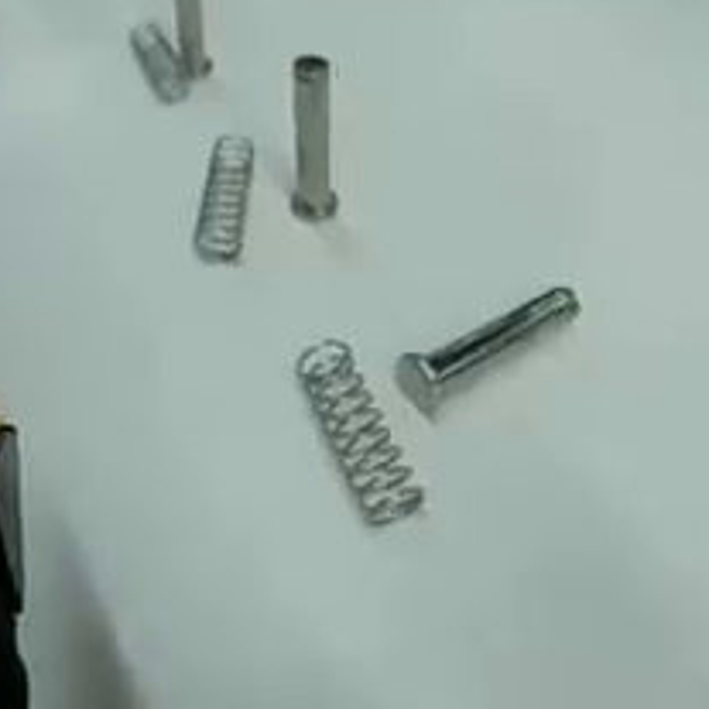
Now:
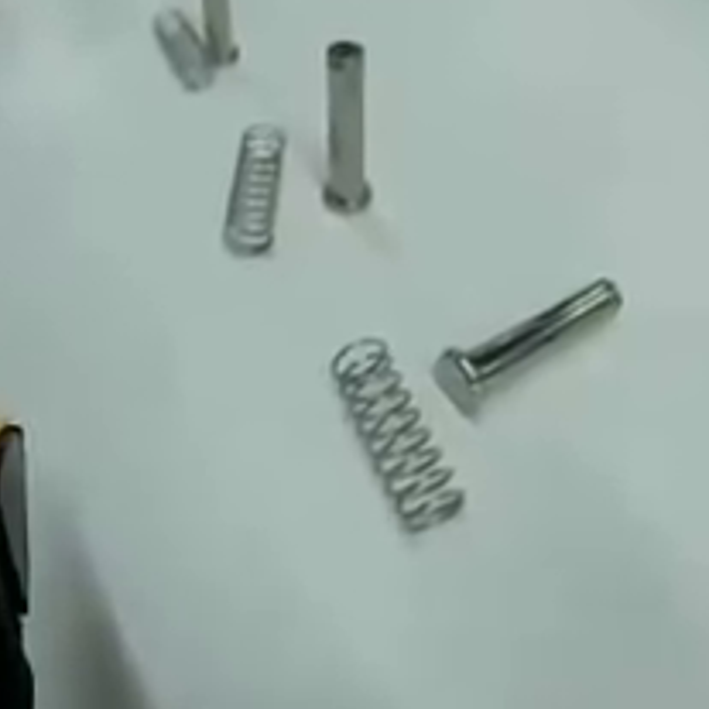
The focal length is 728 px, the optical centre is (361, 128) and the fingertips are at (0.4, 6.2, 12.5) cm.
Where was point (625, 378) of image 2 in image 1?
[583, 381]
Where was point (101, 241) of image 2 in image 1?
[76, 248]
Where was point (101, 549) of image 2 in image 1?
[90, 547]
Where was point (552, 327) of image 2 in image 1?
[510, 332]
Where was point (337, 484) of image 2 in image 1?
[303, 481]
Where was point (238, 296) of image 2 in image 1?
[209, 300]
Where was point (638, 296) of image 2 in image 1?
[596, 302]
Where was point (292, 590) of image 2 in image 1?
[259, 583]
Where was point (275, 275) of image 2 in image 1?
[244, 281]
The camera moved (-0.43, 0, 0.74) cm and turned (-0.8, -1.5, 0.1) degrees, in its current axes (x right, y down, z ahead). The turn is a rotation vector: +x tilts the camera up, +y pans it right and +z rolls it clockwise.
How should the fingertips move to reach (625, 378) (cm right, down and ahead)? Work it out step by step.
Same point in image 1: (583, 381)
Lens distortion: too large to triangulate
Depth by eye ≈ 18.3 cm
Right of the camera ≈ 7.3 cm
Down from the camera ≈ 6.9 cm
From the fingertips = (right, down, depth) - fingertips = (7.3, 6.9, 18.3) - (0.4, 6.2, 12.5) = (6.9, 0.7, 5.8) cm
Between the fingers? no
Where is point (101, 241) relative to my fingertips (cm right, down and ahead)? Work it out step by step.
Same point in image 1: (76, 248)
Lens distortion: too large to triangulate
Depth by eye ≈ 22.9 cm
Right of the camera ≈ -8.7 cm
Down from the camera ≈ 3.8 cm
From the fingertips = (right, down, depth) - fingertips = (-8.7, 3.8, 22.9) - (0.4, 6.2, 12.5) = (-9.1, -2.4, 10.4) cm
Between the fingers? no
